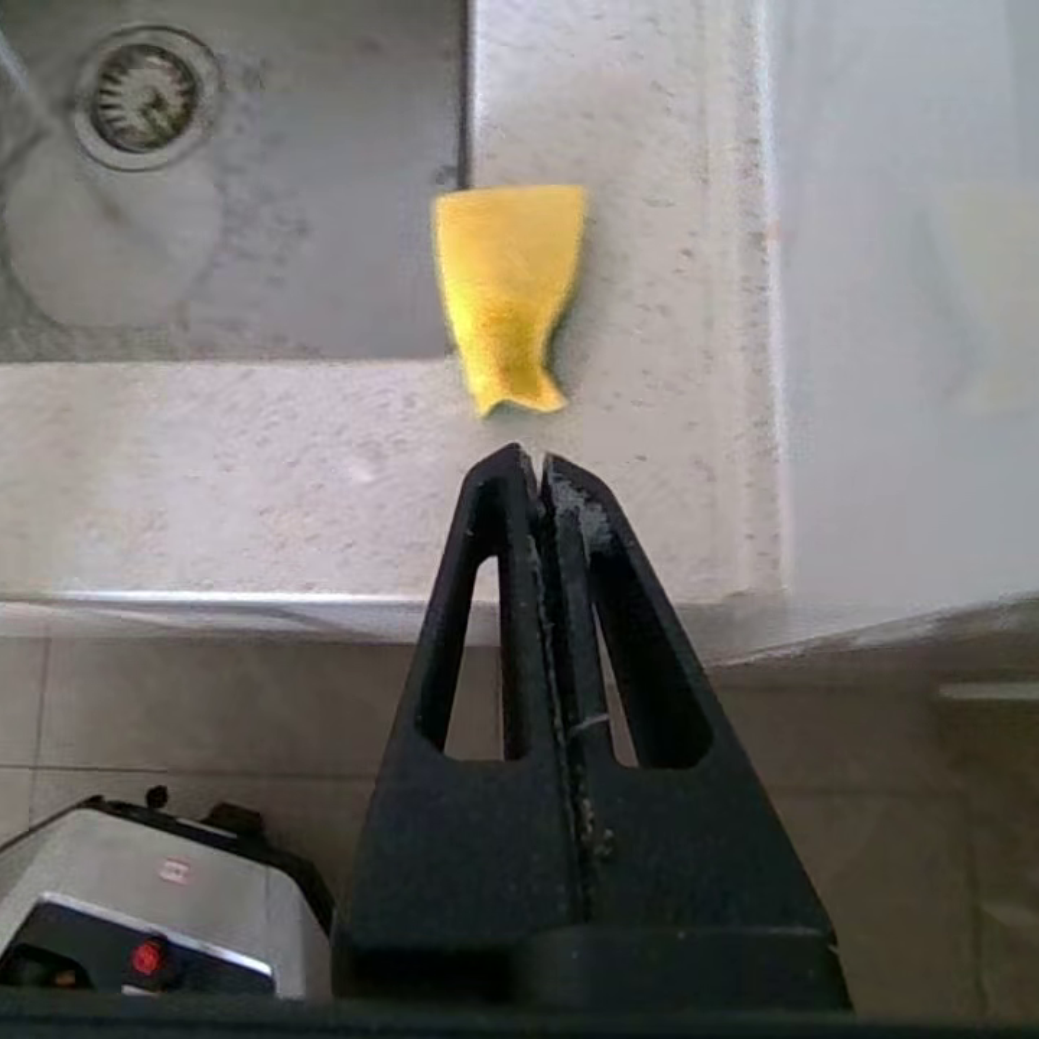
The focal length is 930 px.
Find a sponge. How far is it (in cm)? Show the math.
Pixel: (507, 289)
Endpoints: (510, 186), (510, 406)
Size in pixels = 406 - 186 = 220 px
Physical size ≈ 9.4 cm
Depth = focal length * physical size / size in pixels = 930 * 9.4 / 220 = 39.7 cm
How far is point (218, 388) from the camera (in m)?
0.397
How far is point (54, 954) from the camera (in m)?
1.029
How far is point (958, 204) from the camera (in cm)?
21.8
